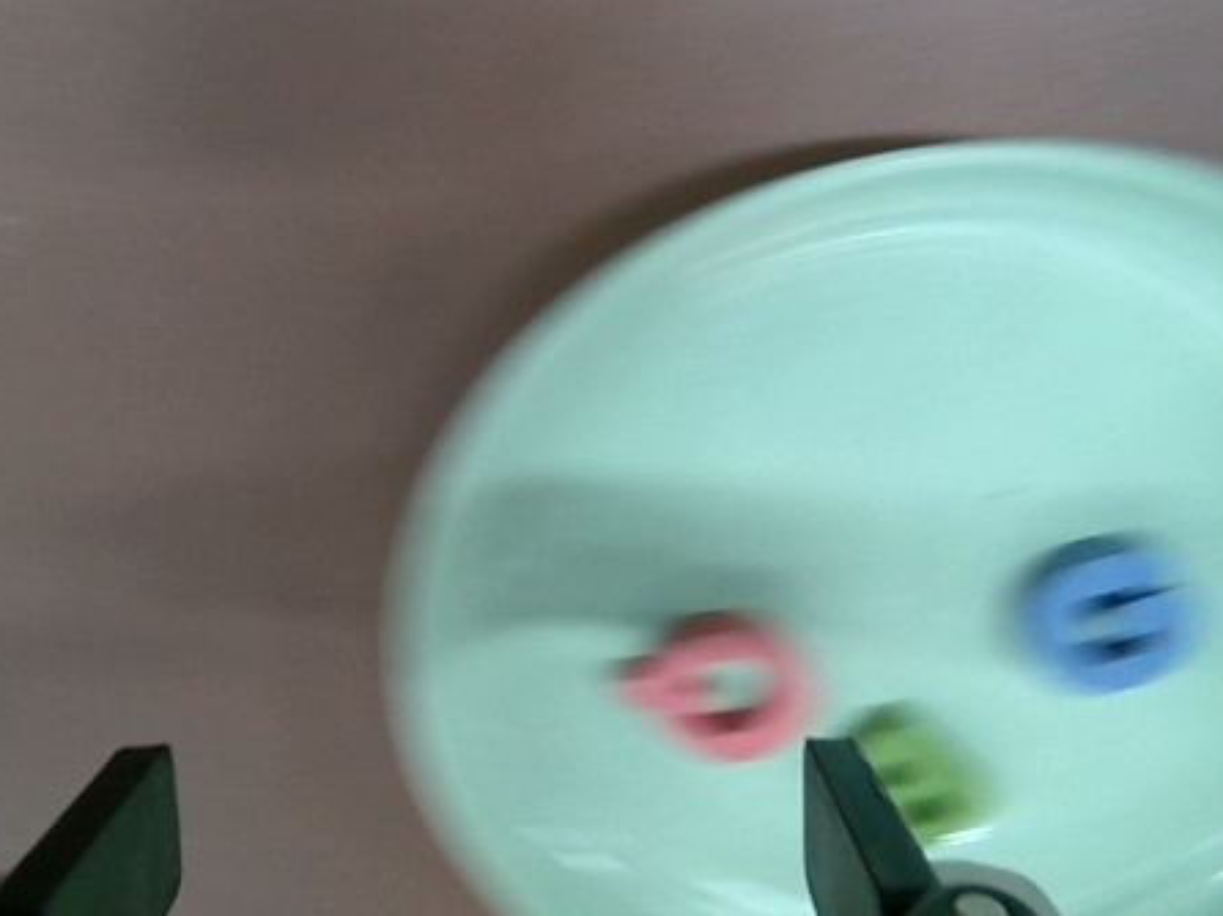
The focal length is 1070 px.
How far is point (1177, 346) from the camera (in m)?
0.186
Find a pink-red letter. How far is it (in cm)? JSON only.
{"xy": [714, 687], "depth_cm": 21.9}
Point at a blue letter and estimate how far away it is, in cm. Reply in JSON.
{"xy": [1103, 615], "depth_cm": 20.4}
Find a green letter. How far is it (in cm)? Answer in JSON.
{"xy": [917, 769], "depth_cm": 21.8}
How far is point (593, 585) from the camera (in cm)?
21.4
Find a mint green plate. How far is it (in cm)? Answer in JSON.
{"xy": [911, 368], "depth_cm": 19.4}
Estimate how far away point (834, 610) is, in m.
0.212
